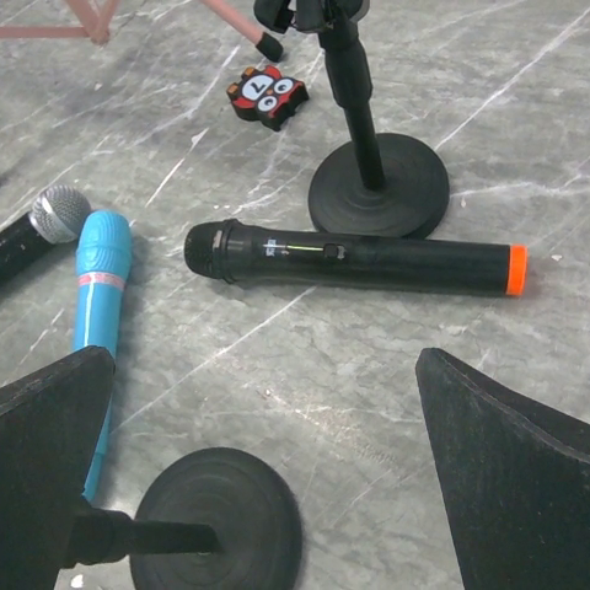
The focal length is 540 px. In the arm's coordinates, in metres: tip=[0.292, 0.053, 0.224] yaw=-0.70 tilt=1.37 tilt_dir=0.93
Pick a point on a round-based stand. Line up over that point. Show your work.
Round-based stand: pixel (400, 209)
Where the gripper would land: (376, 480)
Gap right in the picture: about 0.034 m
Gap up in the picture: about 0.187 m
Picture right, in the arm's axes = (cos(yaw), sin(yaw)) = (cos(-0.70), sin(-0.70)) = (0.765, -0.644)
Picture up, in the arm's axes = (-sin(yaw), cos(yaw)) = (0.644, 0.765)
Move = gap right * picture right + gap up * picture up = 0.034 * (0.765, -0.644) + 0.187 * (0.644, 0.765) = (0.146, 0.121) m
Target = tip + move = (0.292, 0.053) + (0.146, 0.121) = (0.438, 0.174) m
Length of the move = sqrt(0.146^2 + 0.121^2) = 0.190 m
Lined up before moving (within 0.02 m)? 0.190 >= 0.02, so no
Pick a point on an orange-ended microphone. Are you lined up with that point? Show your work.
Orange-ended microphone: pixel (237, 252)
Where the gripper would land: (376, 480)
Gap right in the picture: about -0.082 m
Gap up in the picture: about 0.155 m
Picture right, in the arm's axes = (cos(yaw), sin(yaw)) = (cos(-0.70), sin(-0.70)) = (0.765, -0.644)
Picture up, in the arm's axes = (-sin(yaw), cos(yaw)) = (0.644, 0.765)
Move = gap right * picture right + gap up * picture up = -0.082 * (0.765, -0.644) + 0.155 * (0.644, 0.765) = (0.037, 0.171) m
Target = tip + move = (0.292, 0.053) + (0.037, 0.171) = (0.329, 0.224) m
Length of the move = sqrt(0.037^2 + 0.171^2) = 0.175 m
Lined up (within 0.02 m)? 0.175 >= 0.02, so no
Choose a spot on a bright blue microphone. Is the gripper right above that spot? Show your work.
Bright blue microphone: pixel (103, 251)
Where the gripper would land: (376, 480)
Gap right in the picture: about -0.201 m
Gap up in the picture: about 0.180 m
Picture right, in the arm's axes = (cos(yaw), sin(yaw)) = (cos(-0.70), sin(-0.70)) = (0.765, -0.644)
Picture up, in the arm's axes = (-sin(yaw), cos(yaw)) = (0.644, 0.765)
Move = gap right * picture right + gap up * picture up = -0.201 * (0.765, -0.644) + 0.180 * (0.644, 0.765) = (-0.038, 0.267) m
Target = tip + move = (0.292, 0.053) + (-0.038, 0.267) = (0.254, 0.320) m
Length of the move = sqrt((-0.038)^2 + 0.267^2) = 0.270 m
Lined up (within 0.02 m)? 0.270 >= 0.02, so no
